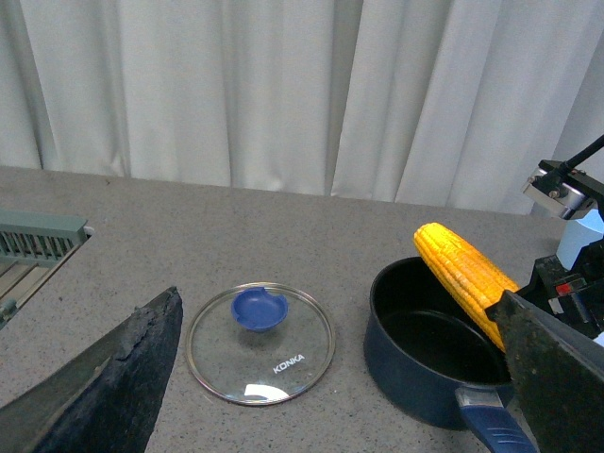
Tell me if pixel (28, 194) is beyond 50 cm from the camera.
Yes
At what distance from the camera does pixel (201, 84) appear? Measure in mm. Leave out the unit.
641
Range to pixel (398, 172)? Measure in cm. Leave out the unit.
70.8
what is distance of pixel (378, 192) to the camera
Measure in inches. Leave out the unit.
29.0
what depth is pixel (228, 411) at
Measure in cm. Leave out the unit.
36.2
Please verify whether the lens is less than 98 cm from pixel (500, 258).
Yes
